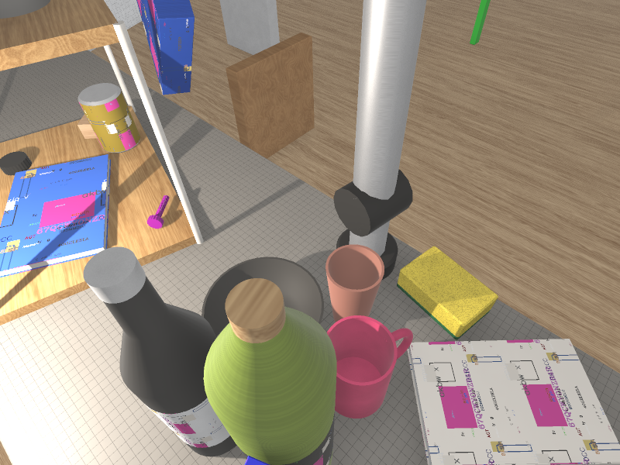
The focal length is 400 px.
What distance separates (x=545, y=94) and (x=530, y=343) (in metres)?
2.45

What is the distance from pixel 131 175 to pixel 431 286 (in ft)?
1.83

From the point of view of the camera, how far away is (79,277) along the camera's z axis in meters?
0.58

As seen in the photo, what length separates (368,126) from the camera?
0.41m

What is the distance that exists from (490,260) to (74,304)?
149.3 cm

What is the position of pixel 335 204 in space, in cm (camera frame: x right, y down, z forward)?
(3.4, -3.7, 51.7)

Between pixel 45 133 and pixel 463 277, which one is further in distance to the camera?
pixel 45 133

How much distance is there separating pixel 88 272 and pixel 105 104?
575 millimetres

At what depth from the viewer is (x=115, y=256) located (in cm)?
24.0

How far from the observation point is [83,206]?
660 mm

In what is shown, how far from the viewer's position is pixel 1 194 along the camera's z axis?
70.5cm

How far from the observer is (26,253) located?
23.51 inches

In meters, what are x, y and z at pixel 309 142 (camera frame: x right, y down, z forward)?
(-0.002, -0.488, 2.166)

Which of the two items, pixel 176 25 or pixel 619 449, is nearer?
pixel 619 449

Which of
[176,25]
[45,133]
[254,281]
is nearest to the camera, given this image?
[254,281]

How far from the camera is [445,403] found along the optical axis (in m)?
0.45

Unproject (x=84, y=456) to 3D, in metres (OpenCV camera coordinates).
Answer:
(-0.250, 0.249, 0.440)

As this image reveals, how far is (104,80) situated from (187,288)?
2.336 ft

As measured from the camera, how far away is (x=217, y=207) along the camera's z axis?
692mm

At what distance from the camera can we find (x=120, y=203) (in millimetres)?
681

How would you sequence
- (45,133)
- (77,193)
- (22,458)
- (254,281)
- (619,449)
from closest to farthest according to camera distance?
(254,281), (619,449), (22,458), (77,193), (45,133)

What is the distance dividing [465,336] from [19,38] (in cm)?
59.1
